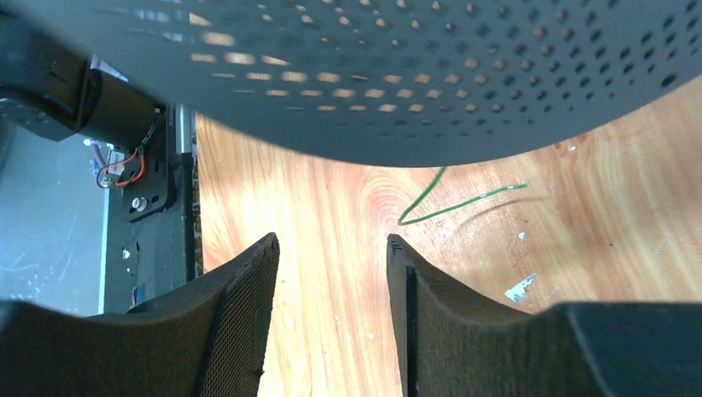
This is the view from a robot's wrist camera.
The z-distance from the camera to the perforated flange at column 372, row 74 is 0.066 m.
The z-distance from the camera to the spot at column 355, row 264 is 0.227 m.
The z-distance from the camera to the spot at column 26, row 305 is 0.039 m.
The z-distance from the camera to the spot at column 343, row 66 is 0.064 m.
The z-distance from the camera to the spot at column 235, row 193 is 0.295 m.
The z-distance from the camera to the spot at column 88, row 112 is 0.304 m.
